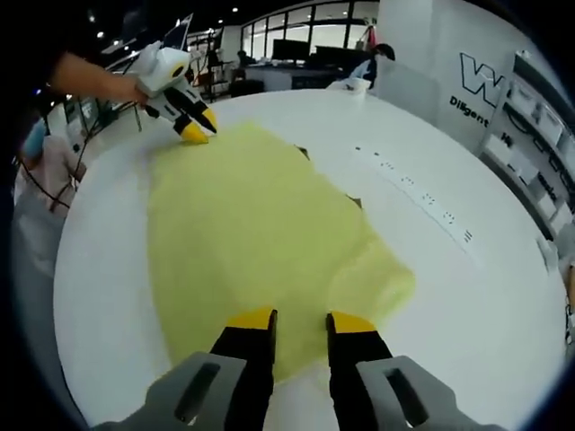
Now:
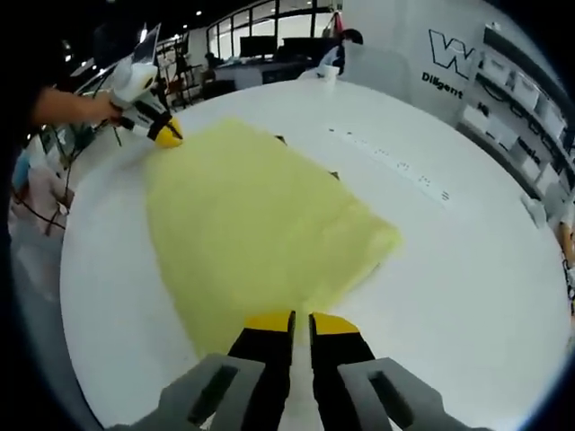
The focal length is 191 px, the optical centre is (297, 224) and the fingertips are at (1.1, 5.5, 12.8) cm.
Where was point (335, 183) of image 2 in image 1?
[357, 212]
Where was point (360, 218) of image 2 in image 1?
[379, 259]
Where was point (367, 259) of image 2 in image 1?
[378, 308]
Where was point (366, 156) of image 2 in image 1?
[391, 183]
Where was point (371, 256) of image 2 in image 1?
[382, 306]
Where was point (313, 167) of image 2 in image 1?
[334, 189]
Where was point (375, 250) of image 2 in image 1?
[388, 299]
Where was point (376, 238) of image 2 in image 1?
[391, 285]
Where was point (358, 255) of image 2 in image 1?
[370, 300]
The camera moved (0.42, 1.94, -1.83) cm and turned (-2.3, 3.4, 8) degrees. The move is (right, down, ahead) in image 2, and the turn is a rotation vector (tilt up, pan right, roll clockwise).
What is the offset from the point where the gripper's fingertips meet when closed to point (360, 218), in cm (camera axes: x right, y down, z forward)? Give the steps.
In image 1: (379, 259)
Lens distortion: too large to triangulate
Depth ≈ 18.2 cm
Right of the camera ≈ 6.3 cm
Down from the camera ≈ -0.6 cm
From the fingertips = (right, down, depth) − fingertips = (6.3, -0.6, 18.2) − (1.1, 5.5, 12.8) = (5.2, -6.1, 5.4) cm
Between the fingers? no
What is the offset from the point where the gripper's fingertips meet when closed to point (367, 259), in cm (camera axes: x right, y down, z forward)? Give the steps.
In image 1: (378, 308)
Lens distortion: too large to triangulate
Depth ≈ 15.2 cm
Right of the camera ≈ 5.9 cm
Down from the camera ≈ 2.9 cm
From the fingertips = (right, down, depth) − fingertips = (5.9, 2.9, 15.2) − (1.1, 5.5, 12.8) = (4.8, -2.6, 2.4) cm
Between the fingers? no
